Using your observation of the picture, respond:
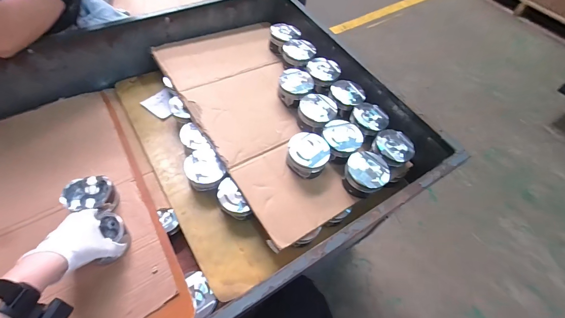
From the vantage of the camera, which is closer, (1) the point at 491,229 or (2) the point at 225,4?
(2) the point at 225,4

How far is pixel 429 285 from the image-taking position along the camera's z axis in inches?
41.51

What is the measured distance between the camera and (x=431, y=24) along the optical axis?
69.79 inches

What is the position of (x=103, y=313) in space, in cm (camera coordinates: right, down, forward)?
(-31.1, 26.9, 49.6)

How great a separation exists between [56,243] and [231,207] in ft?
0.901

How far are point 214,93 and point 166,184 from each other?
9.80 inches

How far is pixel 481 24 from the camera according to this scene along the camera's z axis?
5.474ft

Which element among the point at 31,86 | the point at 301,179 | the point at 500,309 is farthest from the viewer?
the point at 500,309

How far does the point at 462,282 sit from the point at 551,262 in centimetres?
40.8

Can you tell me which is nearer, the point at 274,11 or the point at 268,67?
the point at 268,67

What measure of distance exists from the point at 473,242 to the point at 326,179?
0.953 m

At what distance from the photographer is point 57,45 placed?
0.658m

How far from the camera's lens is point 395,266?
1.065 meters

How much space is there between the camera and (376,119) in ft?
2.149

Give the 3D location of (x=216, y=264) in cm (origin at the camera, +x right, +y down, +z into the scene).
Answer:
(-12.8, 20.5, 55.4)

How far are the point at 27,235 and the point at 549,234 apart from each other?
1.853 m

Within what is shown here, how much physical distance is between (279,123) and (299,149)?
122 millimetres

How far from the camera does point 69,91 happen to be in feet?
2.433

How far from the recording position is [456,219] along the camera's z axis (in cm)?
124.4

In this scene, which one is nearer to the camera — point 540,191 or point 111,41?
point 111,41

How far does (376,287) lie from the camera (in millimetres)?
1050

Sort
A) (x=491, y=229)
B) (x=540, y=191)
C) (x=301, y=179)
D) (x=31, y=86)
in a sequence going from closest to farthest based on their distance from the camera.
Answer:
(x=301, y=179) < (x=31, y=86) < (x=491, y=229) < (x=540, y=191)

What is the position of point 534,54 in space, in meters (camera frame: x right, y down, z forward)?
(1.350, -0.561, 1.528)
